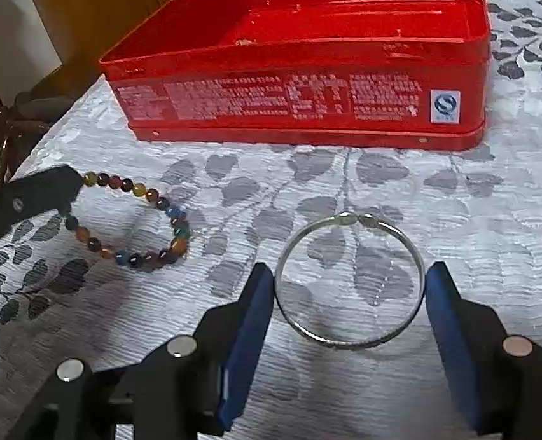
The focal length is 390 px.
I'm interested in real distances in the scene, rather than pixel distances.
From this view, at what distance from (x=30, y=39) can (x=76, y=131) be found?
173.1 centimetres

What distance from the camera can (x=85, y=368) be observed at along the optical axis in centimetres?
7.6

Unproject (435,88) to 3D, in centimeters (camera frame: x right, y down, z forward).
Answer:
(7.7, -6.3, 16.7)

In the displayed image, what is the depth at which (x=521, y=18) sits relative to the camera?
0.263 m

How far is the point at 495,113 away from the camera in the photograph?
201 mm

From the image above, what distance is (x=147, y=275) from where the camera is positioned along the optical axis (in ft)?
0.648

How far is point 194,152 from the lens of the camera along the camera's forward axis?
25.2 centimetres

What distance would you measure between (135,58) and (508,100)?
0.236m

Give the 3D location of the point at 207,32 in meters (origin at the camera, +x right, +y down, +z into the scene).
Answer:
(-0.068, -0.176, 0.343)

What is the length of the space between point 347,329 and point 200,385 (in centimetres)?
8.8

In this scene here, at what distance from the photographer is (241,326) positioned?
0.305 feet

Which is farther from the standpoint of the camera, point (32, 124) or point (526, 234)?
point (32, 124)

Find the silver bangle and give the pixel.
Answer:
(349, 280)

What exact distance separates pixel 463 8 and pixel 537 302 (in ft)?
0.968

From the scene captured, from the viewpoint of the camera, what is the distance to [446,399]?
0.120 metres

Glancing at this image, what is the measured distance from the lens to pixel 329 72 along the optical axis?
18.2 centimetres

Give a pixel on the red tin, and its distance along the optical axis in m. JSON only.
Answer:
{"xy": [311, 66], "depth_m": 0.182}

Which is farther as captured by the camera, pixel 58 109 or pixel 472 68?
pixel 58 109

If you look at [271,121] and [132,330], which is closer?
[132,330]

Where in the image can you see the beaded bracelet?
(138,228)
